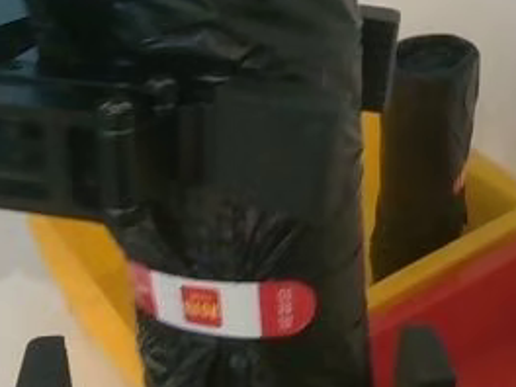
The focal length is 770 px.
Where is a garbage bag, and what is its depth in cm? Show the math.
Location: (434, 85)
Opposite edges: (382, 154), (466, 161)
Apparent size = √((466 − 382)² + (161 − 154)²) = 84 px
True size ≈ 4.1 cm
Distance from the camera = focal length × true size / apparent size = 770 × 4.1 / 84 = 37.6 cm
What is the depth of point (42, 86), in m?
0.128
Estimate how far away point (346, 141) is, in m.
0.135
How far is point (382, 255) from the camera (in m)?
0.429
